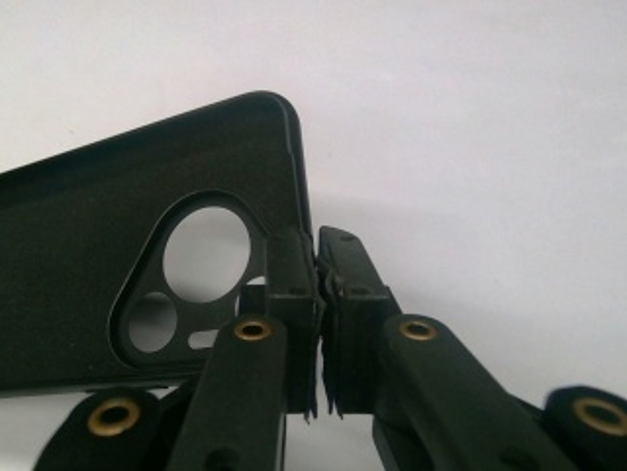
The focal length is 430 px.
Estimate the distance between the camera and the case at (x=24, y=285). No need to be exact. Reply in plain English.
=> 11 cm, roughly.
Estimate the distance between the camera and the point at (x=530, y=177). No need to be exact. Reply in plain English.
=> 20 cm, roughly.
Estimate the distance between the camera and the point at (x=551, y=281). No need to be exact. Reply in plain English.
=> 17 cm, roughly.
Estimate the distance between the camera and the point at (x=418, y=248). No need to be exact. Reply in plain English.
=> 18 cm, roughly.
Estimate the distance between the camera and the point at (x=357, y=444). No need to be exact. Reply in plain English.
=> 14 cm, roughly.
